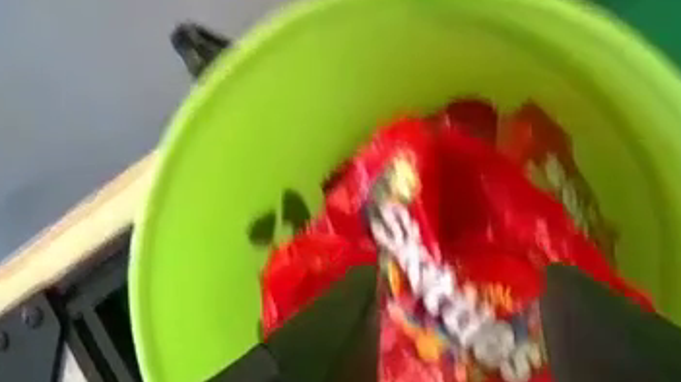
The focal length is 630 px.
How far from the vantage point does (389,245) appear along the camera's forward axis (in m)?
0.165

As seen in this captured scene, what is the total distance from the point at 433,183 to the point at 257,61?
0.054 metres

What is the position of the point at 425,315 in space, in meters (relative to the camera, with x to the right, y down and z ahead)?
(0.022, 0.032, 0.160)

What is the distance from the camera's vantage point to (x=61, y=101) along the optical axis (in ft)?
4.506

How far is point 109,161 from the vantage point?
1340mm

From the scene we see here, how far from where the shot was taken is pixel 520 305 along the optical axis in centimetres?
15.2

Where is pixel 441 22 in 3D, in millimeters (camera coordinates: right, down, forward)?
(25, -42, 154)

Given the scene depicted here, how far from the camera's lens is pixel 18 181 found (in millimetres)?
1411

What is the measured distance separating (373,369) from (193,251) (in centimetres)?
9.4

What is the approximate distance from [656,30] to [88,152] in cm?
129.3

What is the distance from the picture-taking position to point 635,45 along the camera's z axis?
0.410 feet

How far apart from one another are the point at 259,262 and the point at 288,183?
2.7 centimetres

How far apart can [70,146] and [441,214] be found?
1.340 metres

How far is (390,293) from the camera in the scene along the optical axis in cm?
16.6

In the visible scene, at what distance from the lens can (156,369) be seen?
159mm

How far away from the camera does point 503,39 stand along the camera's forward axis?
0.509 ft

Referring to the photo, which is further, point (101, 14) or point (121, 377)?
point (101, 14)

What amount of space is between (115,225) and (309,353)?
0.758ft

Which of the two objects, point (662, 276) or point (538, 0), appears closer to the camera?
point (538, 0)

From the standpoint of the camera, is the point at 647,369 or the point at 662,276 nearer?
the point at 647,369

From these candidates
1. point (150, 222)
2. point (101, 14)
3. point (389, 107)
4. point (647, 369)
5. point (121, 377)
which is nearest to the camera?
point (647, 369)

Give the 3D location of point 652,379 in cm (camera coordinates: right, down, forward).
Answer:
(3.4, 2.0, 6.5)

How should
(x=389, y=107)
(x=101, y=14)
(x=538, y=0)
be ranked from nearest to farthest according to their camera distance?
(x=538, y=0) < (x=389, y=107) < (x=101, y=14)
